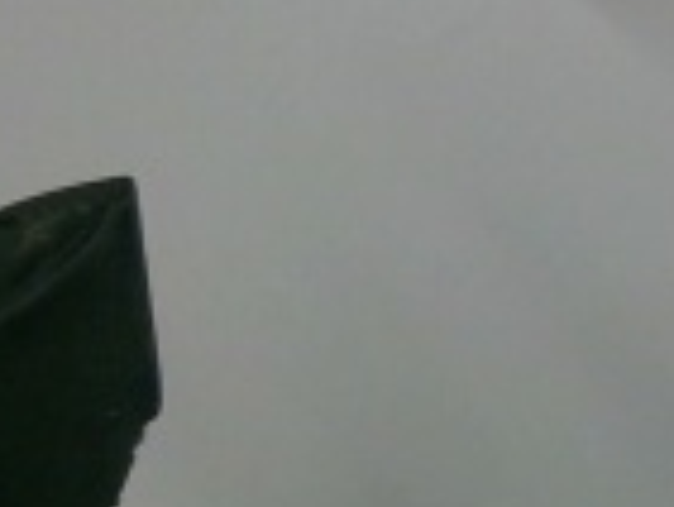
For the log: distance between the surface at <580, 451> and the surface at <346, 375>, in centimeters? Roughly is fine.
5 centimeters
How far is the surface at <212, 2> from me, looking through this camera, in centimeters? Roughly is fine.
27 centimeters
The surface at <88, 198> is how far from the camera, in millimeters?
89 millimeters
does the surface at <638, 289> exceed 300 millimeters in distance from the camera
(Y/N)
N
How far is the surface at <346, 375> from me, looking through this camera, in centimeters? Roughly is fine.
21 centimeters
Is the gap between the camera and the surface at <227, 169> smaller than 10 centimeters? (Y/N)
N
